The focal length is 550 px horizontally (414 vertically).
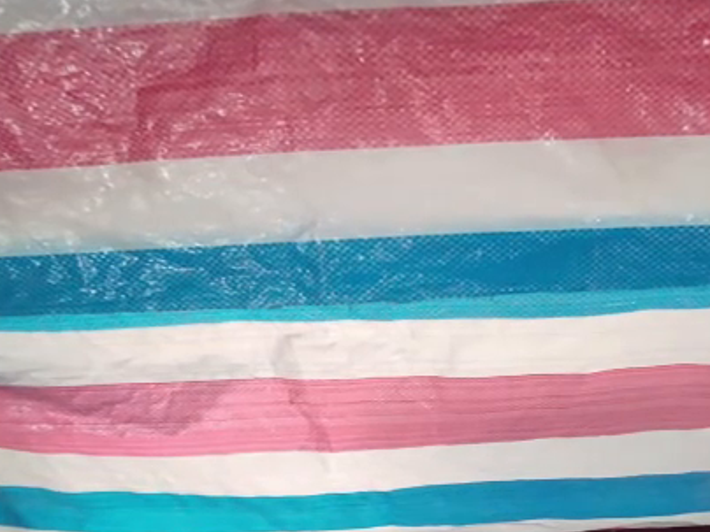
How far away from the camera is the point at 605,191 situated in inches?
12.23

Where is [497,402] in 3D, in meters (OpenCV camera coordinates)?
(0.097, 0.121, 0.364)

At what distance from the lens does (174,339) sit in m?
0.412

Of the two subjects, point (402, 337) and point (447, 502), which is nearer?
point (402, 337)

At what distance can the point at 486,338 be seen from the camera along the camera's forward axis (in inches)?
13.86

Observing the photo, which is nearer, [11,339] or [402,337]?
[402,337]

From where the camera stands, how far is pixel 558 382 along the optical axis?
0.355 meters

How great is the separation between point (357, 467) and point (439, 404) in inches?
3.80

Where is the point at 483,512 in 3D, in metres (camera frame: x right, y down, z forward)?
(0.105, 0.274, 0.417)

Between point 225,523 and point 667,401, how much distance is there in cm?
39.0

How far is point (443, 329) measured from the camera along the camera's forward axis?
359mm

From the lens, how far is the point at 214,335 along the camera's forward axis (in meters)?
0.406

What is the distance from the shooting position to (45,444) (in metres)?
0.418

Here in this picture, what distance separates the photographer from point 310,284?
0.344 metres

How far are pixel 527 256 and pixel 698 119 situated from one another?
0.121 m

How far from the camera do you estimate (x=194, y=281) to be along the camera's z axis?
0.363 meters

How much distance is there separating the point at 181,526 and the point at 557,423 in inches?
13.65

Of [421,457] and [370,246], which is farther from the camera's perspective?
[421,457]

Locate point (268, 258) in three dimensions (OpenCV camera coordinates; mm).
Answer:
(-47, -4, 348)

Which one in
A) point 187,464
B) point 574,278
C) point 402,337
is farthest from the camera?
point 187,464

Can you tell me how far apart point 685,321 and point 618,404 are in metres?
0.090

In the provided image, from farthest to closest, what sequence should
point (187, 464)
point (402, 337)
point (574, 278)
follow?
point (187, 464)
point (402, 337)
point (574, 278)

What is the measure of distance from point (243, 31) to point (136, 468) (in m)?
0.371
